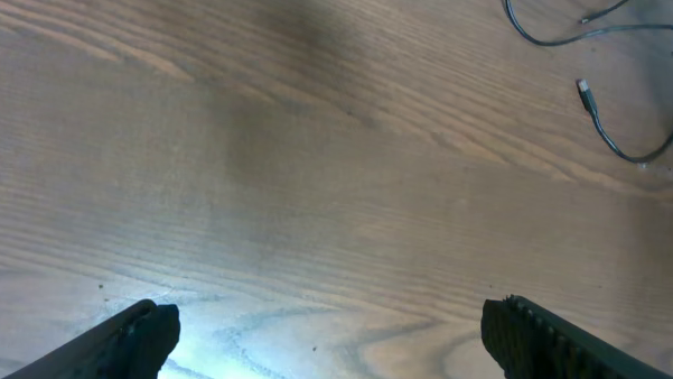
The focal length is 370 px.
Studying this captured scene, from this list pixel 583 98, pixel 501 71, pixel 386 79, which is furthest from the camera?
pixel 583 98

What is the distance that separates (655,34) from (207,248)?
646 mm

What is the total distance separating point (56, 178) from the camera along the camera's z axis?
287 millimetres

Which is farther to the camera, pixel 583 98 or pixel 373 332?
pixel 583 98

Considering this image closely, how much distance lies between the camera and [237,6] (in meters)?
0.341

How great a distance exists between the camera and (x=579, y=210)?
1.441 feet

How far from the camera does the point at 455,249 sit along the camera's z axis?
385 mm

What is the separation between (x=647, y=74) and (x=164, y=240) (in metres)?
0.634

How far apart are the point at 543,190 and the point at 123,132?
1.452ft

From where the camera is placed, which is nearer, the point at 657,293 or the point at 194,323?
the point at 194,323

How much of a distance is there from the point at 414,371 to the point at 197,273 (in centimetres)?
23.1

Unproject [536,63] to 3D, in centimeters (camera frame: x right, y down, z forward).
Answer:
(24.3, -15.3, 44.0)

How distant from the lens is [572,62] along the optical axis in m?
0.457

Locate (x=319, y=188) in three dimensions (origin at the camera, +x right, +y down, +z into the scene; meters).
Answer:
(-0.016, -0.001, 0.349)

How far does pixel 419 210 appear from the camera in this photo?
14.84 inches

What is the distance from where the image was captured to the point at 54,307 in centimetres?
27.9

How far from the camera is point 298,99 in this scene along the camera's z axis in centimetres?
35.0

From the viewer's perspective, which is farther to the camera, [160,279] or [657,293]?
[657,293]

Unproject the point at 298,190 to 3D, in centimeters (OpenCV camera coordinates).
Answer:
(-3.6, 0.1, 34.3)

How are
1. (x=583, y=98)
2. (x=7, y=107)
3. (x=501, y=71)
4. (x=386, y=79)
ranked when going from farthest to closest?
(x=583, y=98)
(x=501, y=71)
(x=386, y=79)
(x=7, y=107)

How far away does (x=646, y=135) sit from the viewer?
1.588 ft

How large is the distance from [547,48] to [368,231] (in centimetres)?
32.4

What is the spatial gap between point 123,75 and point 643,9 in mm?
654
